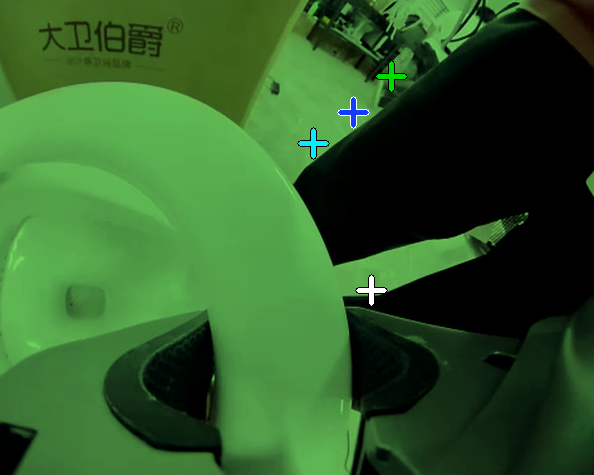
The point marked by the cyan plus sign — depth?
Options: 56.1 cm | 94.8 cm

94.8 cm

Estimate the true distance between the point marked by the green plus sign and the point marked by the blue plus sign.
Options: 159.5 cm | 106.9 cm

159.5 cm

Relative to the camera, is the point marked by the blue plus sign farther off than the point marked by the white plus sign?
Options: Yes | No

Yes

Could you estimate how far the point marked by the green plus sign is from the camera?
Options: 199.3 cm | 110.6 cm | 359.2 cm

199.3 cm

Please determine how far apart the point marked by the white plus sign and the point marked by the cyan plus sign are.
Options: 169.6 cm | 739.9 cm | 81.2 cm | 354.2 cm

81.2 cm

